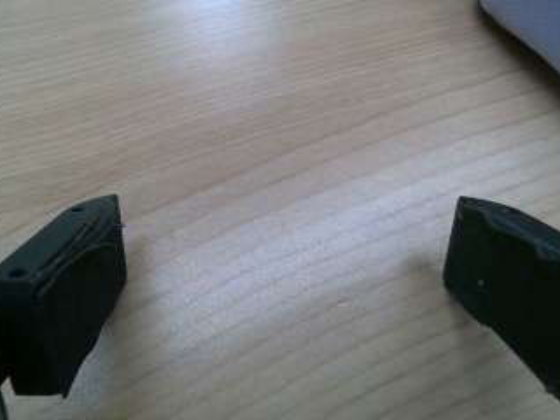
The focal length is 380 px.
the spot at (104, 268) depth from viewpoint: 3.0 inches.
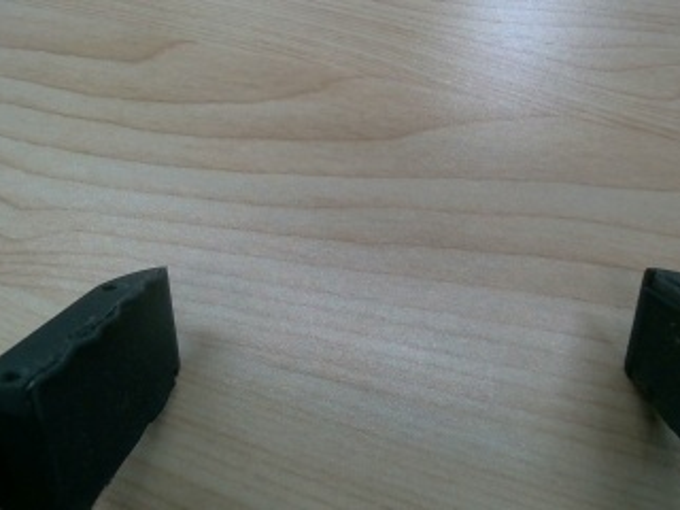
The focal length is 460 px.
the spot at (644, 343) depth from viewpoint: 3.0 inches.
